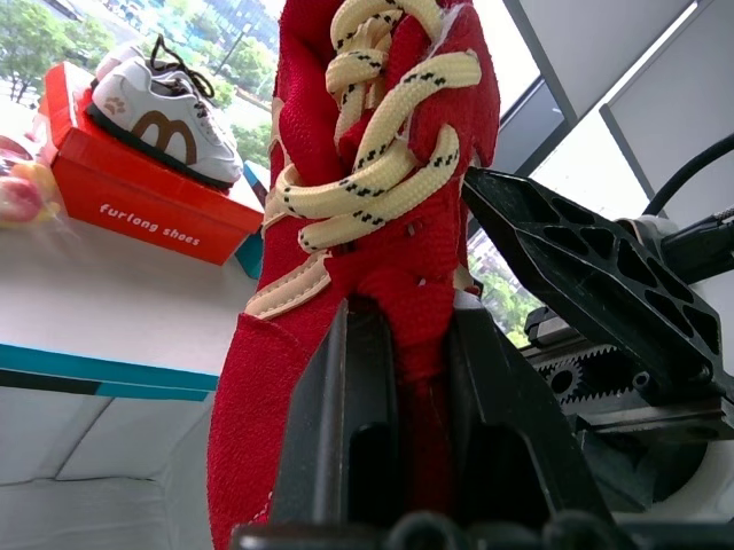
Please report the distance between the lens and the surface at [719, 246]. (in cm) about 11.4 cm
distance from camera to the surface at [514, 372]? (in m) about 0.067 m
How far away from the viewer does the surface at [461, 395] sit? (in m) about 0.066 m
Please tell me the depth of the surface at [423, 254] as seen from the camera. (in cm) about 8.0 cm
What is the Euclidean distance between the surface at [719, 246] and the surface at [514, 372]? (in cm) about 8.6 cm
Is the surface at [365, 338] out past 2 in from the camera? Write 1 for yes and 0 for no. 1
